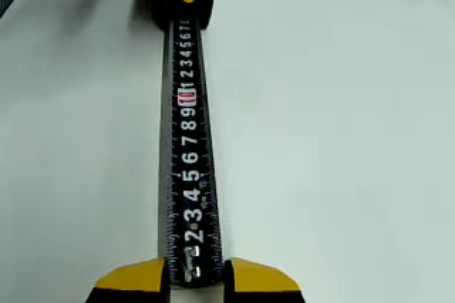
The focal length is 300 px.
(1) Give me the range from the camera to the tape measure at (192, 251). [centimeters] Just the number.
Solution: 11.3
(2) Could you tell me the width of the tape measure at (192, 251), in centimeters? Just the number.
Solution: 2.5
